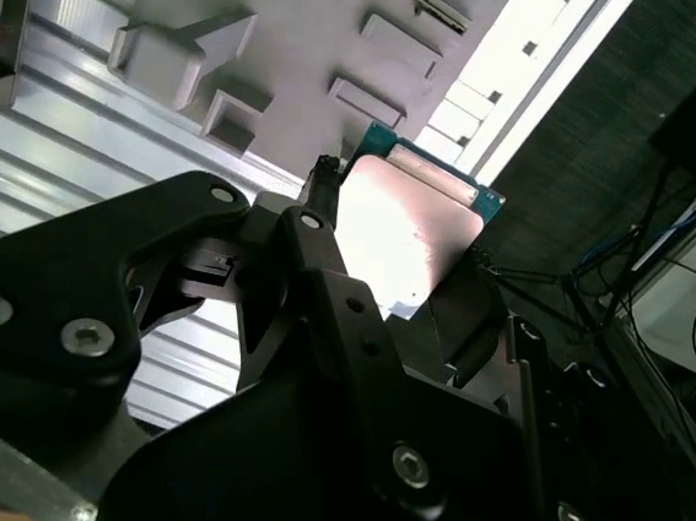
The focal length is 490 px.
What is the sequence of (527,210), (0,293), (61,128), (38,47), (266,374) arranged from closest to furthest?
1. (0,293)
2. (266,374)
3. (38,47)
4. (61,128)
5. (527,210)

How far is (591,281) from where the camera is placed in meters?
1.368

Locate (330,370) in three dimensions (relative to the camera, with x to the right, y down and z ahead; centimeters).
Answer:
(-0.3, 1.7, 7.5)

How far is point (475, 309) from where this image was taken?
13.2cm

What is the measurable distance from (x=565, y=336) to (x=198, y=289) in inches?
62.37

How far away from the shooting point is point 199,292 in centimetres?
10.5

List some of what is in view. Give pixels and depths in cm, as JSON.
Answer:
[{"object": "cpu", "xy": [408, 231], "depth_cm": 14.3}]

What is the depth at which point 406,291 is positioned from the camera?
0.153 meters

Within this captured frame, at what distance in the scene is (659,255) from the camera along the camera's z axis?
3.787ft

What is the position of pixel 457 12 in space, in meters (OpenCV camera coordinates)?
(0.069, -0.158, 0.305)

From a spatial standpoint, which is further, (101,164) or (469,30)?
(101,164)

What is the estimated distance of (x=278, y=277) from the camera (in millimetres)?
104

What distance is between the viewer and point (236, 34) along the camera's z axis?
30.9cm

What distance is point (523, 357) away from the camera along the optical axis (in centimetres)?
10.3

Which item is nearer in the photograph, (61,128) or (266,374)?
(266,374)

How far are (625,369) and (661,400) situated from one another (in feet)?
0.544

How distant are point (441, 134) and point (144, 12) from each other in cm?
22.9
